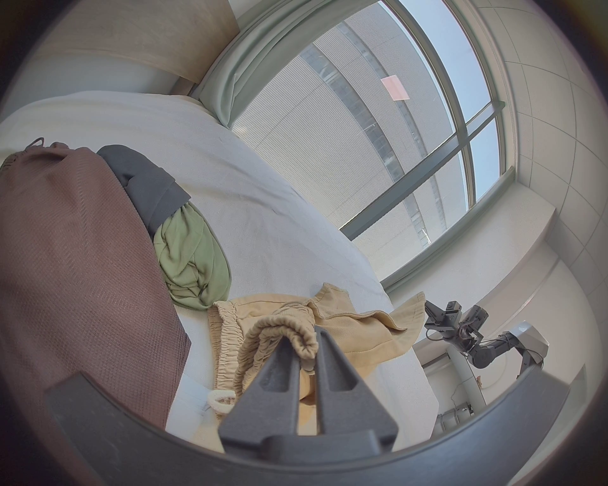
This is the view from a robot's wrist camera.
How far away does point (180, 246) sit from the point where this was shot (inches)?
The camera sees point (180, 246) at a depth of 6.4 in.
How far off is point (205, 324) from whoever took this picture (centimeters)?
Relative to the camera, point (205, 324) sits at a depth of 16.2 cm.
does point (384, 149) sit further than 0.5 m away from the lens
Yes
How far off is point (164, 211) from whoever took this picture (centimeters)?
In this image, the depth of point (164, 211) is roughly 15.8 cm.
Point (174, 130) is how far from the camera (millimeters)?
The distance from the camera to point (174, 130) is 314 mm.
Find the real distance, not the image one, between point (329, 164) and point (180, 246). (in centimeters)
Taking depth into account, point (329, 164) and point (180, 246) are 119.3 cm apart.
